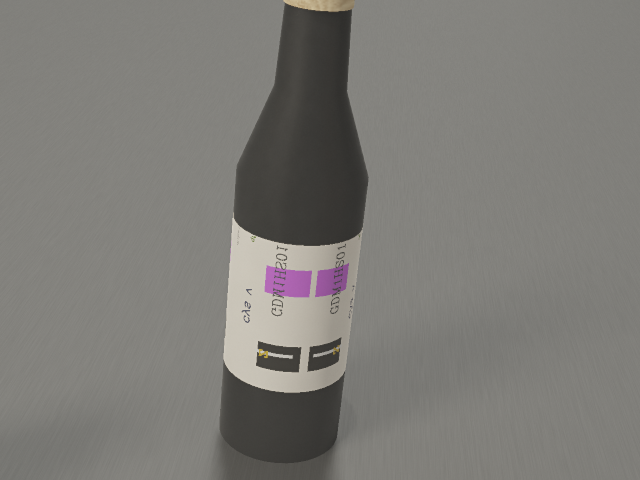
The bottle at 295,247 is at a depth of 45.1 centimetres.
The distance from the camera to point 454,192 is 85.5 centimetres.
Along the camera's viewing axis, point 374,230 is 76.7 centimetres out.
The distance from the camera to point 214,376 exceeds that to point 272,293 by 10.1 centimetres.
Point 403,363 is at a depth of 59.5 centimetres.
